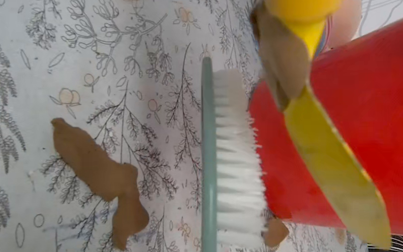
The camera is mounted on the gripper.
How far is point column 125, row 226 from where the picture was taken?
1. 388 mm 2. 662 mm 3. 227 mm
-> 3
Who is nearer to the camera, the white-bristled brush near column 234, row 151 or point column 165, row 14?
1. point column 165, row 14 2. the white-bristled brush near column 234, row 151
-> 2
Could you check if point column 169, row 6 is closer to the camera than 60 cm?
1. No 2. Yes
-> 2
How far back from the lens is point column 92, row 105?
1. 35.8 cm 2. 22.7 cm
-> 2
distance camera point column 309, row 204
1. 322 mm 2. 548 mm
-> 1
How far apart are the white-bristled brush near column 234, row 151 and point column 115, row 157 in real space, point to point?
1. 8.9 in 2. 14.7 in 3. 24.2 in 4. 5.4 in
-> 4
